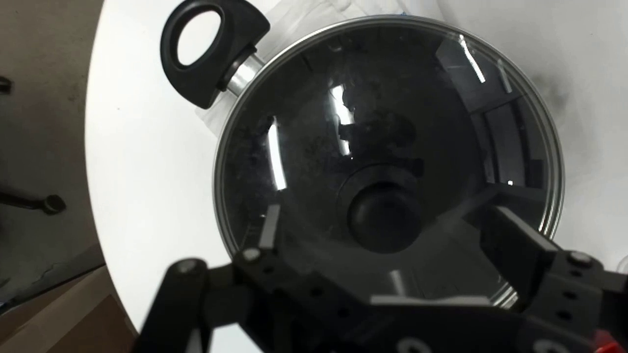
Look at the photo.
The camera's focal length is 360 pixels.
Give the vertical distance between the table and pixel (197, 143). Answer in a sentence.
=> It's 0 millimetres up.
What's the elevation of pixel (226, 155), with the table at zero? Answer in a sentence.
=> Its height is 107 millimetres.
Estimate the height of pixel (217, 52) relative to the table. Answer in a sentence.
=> It's 105 millimetres up.
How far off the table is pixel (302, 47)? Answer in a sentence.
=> It's 108 millimetres up.
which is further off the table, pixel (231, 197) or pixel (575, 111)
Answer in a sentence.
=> Pixel (231, 197) is higher.
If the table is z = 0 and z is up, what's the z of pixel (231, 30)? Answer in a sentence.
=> Its height is 102 millimetres.
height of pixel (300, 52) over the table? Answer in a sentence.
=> It's 108 millimetres up.
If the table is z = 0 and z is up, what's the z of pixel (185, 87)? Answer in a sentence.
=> Its height is 100 millimetres.
